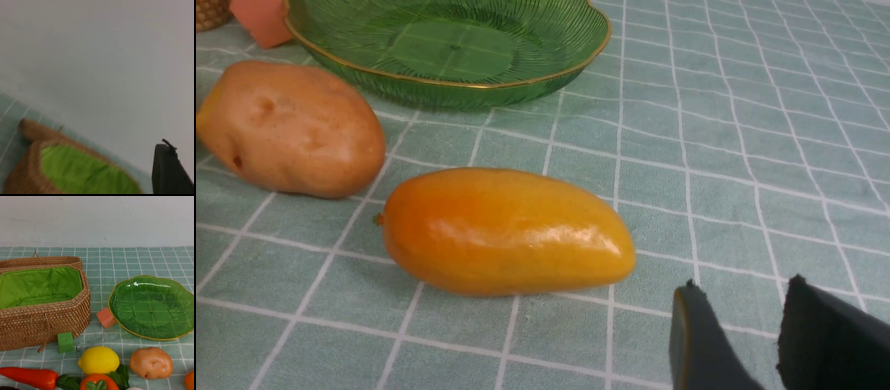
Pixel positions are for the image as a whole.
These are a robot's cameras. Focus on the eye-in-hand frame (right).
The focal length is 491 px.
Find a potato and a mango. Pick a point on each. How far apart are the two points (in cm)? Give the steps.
Potato: at (291, 127), depth: about 23.9 cm
Mango: at (504, 230), depth: about 20.9 cm
Offset across the image: about 11.7 cm
Depth offset = 23.9 - 20.9 = 3.0 cm
Distance = sqrt(offset across the image^2 + depth offset^2) = sqrt(11.7^2 + 3.0^2) = 12.1 cm
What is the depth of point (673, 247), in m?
0.286
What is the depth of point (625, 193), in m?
0.313
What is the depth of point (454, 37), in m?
0.431
